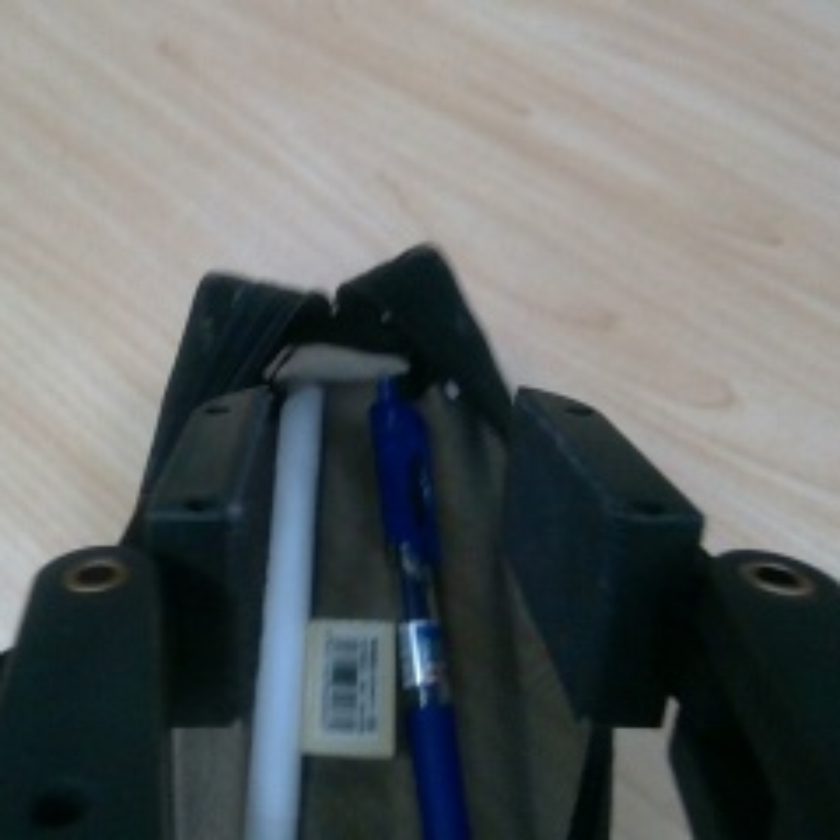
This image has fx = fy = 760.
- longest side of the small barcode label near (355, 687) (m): 0.032
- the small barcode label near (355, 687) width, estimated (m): 0.022
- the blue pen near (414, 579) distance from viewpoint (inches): 8.0
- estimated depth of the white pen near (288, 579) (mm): 199
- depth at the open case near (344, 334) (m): 0.198
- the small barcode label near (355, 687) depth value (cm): 19.0
